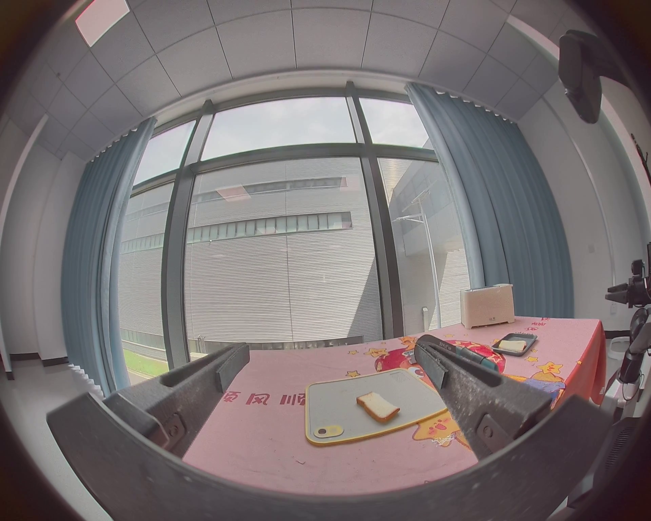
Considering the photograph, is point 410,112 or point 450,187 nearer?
point 450,187

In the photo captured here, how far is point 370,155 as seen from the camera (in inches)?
44.15

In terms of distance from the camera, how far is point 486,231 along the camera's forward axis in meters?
0.84

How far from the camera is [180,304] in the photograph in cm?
96.9

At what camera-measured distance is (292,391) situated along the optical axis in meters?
0.34

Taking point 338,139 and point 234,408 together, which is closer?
point 234,408

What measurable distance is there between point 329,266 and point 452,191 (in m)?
1.01

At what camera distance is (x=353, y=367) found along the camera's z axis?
1.472ft

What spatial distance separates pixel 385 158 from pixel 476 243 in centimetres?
85.6

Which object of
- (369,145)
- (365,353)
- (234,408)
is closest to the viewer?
(234,408)

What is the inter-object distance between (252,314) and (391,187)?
1.22 metres

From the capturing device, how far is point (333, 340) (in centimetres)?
98.2

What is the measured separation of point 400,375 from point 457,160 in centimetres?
141.1

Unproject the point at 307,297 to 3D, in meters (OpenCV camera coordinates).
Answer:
(-0.105, 0.214, 1.010)

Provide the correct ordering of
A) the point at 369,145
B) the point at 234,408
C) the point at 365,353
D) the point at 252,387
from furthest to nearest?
the point at 369,145
the point at 365,353
the point at 252,387
the point at 234,408

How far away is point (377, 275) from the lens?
104.2 cm

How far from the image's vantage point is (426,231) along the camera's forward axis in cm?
106.7

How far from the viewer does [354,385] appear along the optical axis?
35.7 centimetres

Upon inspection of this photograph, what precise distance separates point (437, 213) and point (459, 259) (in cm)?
35.2

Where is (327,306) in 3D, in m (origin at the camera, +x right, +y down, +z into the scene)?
(0.013, 0.265, 1.007)

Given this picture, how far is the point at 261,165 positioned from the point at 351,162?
0.64 m

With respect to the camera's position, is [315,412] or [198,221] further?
[198,221]

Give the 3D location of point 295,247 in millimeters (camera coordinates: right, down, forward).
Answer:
(-179, -81, 1051)
